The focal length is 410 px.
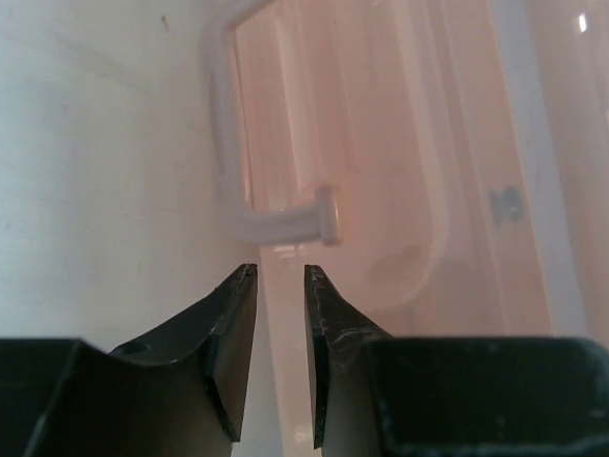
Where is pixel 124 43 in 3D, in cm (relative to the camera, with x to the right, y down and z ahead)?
(-11.6, -11.9, 25.6)

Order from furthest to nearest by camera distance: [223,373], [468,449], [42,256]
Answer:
1. [42,256]
2. [223,373]
3. [468,449]

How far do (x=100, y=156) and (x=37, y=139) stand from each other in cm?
3.4

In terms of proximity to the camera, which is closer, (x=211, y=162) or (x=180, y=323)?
(x=180, y=323)

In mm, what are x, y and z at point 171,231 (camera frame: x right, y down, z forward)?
(-87, 2, 266)

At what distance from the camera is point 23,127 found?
0.646ft

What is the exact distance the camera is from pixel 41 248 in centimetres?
19.5

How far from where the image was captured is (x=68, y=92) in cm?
21.9

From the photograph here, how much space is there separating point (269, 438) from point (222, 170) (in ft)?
0.684

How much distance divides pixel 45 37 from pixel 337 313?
0.737 ft

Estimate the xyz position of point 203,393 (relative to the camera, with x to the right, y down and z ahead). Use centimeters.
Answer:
(-1.8, 2.9, 7.1)

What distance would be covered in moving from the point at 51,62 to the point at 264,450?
0.293 m

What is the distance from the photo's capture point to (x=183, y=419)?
0.060 metres

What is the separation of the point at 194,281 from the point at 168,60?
0.158 meters

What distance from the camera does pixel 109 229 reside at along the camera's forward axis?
0.228m

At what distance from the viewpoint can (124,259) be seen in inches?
9.16

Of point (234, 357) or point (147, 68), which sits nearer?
point (234, 357)

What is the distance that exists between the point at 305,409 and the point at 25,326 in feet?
0.706

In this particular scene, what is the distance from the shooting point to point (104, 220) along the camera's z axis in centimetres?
22.6

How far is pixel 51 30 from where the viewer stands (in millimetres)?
217

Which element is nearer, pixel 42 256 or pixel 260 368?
pixel 42 256

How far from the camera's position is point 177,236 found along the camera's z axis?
0.269 meters

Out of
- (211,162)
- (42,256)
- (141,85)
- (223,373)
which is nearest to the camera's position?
(223,373)
